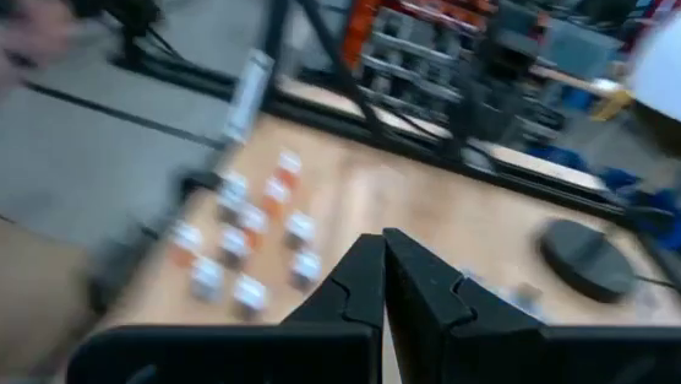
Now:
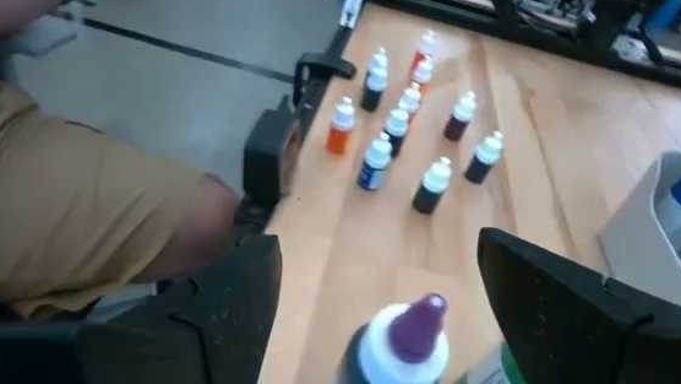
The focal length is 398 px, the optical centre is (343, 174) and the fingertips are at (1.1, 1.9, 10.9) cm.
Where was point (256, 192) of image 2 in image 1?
[91, 303]
